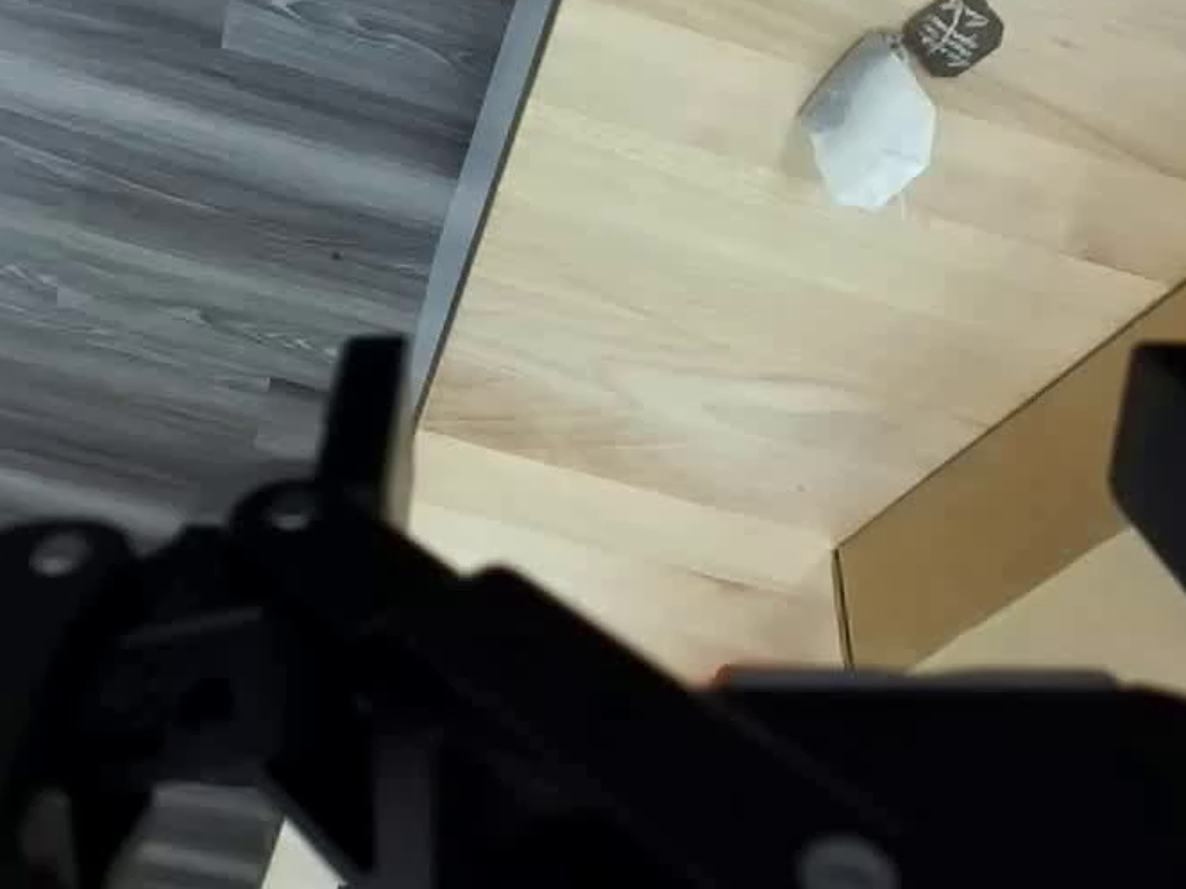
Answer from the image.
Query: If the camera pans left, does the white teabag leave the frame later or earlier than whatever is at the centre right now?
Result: earlier
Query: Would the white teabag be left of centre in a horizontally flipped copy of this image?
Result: yes
